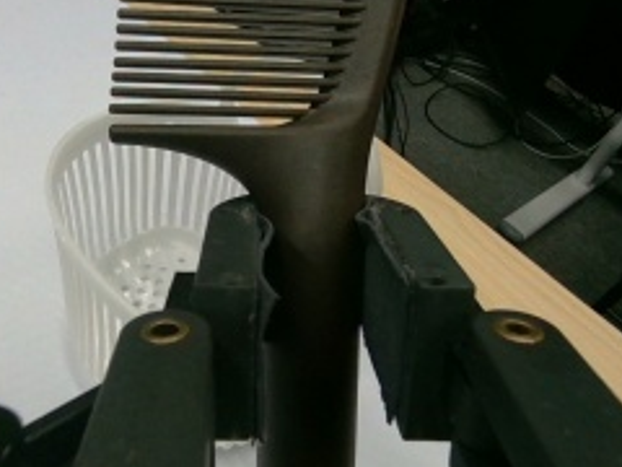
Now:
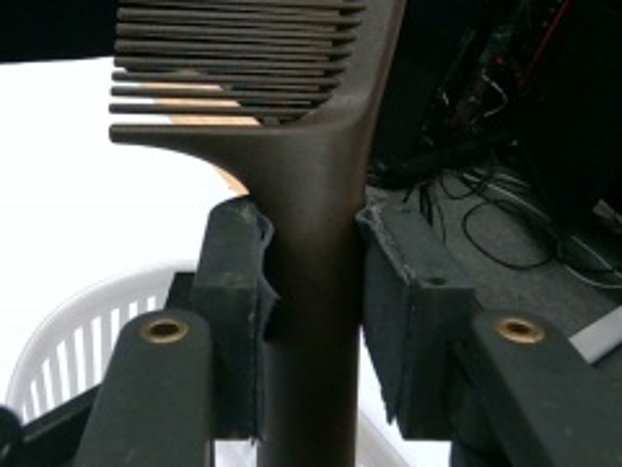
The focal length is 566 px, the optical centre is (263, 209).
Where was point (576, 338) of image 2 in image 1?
[529, 205]
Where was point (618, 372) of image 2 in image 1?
[566, 232]
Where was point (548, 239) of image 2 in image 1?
[506, 118]
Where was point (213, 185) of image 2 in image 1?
hidden
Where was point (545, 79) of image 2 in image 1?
out of view
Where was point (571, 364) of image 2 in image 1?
on the gripper
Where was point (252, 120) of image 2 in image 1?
moved
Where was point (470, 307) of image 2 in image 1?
on the gripper
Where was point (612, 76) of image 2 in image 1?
out of view
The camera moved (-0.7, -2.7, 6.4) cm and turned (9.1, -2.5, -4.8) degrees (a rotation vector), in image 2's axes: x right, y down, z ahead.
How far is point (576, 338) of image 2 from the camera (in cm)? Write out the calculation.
Match in image 1: (529, 205)
Lens distortion: small
Without the rotation = (529, 205) rotated by (-9.1, 2.5, 4.8) degrees = (560, 321)
Parallax in y = 321 − 338 = -17 px
Pixels from centre = 321 − 209 = 112 px
Depth = (focal length × move down − pixels from centre × move ahead) ÷ parallax = (566 × (-2.7) − 112 × 6.4) ÷ (-17) = (-1528.2 − 716.8) ÷ (-17) = -2245 ÷ (-17) = 132.1 cm
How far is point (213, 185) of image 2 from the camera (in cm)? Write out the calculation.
Match in image 1: hidden, so can't triangulate
Estimated depth ≈ 39.4 cm
